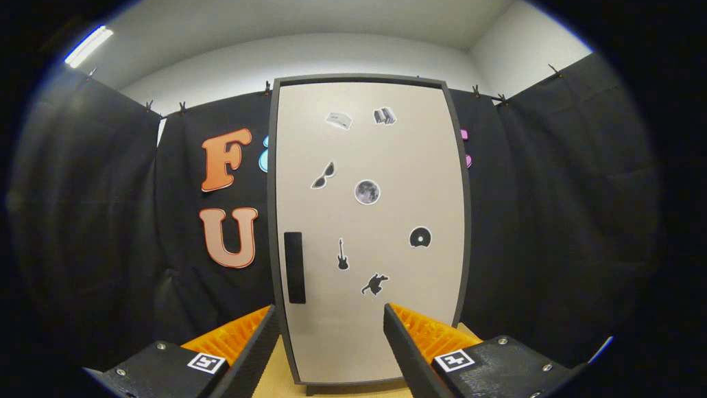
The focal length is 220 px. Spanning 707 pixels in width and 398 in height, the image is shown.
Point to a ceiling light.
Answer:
(88, 45)

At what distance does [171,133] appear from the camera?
2.828 ft

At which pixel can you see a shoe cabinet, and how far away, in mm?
[369, 233], 369 mm

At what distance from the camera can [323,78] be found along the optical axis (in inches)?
15.79

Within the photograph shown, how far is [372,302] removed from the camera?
0.359 metres

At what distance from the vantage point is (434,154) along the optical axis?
39.0cm

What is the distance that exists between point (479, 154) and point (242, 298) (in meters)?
1.320

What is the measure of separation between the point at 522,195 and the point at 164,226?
1.725 m

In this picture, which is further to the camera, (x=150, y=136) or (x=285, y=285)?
(x=150, y=136)

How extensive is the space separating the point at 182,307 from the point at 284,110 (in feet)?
3.488

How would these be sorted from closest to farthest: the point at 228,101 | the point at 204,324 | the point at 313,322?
the point at 313,322 < the point at 204,324 < the point at 228,101

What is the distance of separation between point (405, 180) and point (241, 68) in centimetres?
147.2

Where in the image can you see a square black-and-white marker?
(208,362)

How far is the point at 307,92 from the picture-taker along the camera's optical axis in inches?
15.44

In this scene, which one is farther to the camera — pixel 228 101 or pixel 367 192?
pixel 228 101

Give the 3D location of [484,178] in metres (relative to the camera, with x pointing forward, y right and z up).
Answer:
(0.917, 0.610, 0.118)

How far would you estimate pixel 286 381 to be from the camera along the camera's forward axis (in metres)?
0.437

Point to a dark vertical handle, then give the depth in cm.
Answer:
(295, 267), 34.7 cm

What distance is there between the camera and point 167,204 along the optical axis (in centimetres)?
79.3

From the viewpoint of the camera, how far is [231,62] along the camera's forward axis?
1074 mm

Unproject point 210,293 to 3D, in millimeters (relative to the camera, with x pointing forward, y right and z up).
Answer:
(798, -654, -493)
